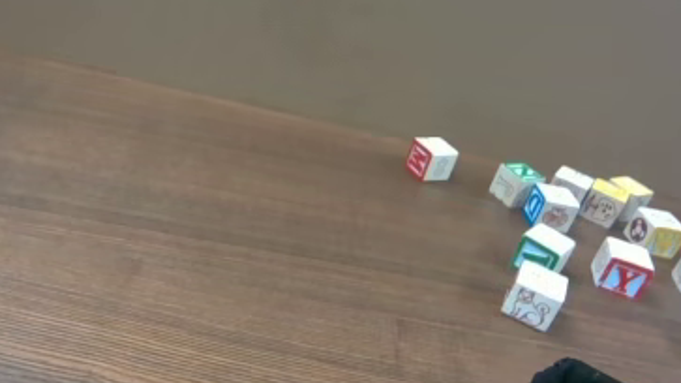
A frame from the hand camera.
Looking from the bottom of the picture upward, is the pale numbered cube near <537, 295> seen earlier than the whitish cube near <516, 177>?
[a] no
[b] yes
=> [b]
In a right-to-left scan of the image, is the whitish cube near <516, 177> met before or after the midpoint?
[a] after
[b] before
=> [b]
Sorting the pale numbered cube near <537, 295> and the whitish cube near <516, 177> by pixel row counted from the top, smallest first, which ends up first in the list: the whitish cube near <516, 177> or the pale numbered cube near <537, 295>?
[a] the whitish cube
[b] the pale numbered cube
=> [a]
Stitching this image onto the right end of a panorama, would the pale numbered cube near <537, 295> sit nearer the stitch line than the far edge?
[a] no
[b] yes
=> [a]
